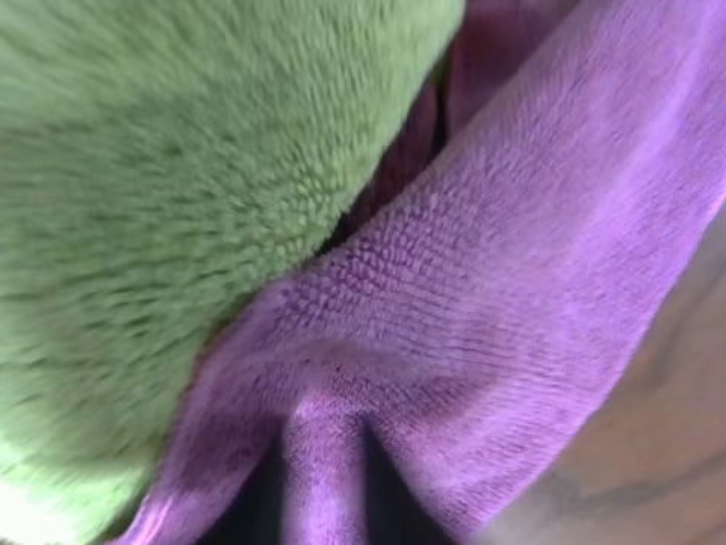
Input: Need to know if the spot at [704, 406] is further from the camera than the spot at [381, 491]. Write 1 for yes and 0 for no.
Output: 1
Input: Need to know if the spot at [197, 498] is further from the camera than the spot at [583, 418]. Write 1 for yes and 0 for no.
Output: 0
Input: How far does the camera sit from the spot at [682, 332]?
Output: ~7 inches
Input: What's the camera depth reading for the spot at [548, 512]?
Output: ~7 inches
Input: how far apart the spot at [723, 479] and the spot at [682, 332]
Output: ~2 inches
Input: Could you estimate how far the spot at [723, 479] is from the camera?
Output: ~7 inches
